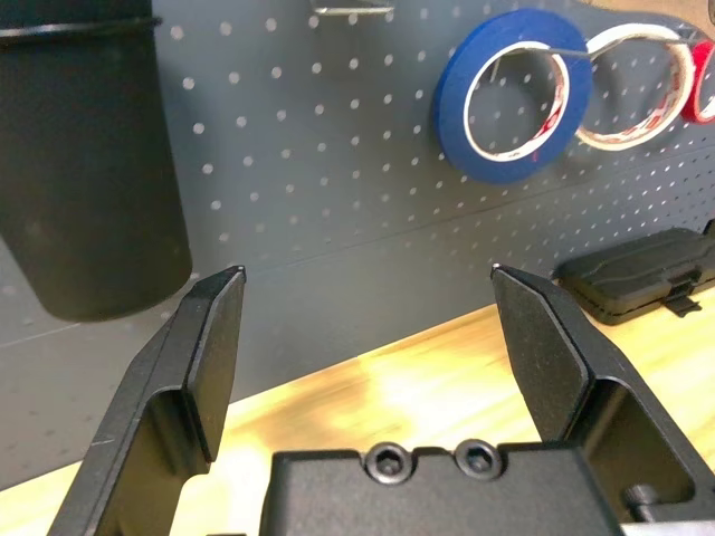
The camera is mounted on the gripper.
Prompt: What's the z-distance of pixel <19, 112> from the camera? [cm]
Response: 12.7

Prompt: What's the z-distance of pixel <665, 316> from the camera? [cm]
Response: 50.0

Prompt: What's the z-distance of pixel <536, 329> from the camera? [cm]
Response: 10.3

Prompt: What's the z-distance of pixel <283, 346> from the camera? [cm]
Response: 37.1

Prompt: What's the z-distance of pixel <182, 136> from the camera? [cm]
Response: 24.4

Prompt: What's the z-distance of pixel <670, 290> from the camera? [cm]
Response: 49.7

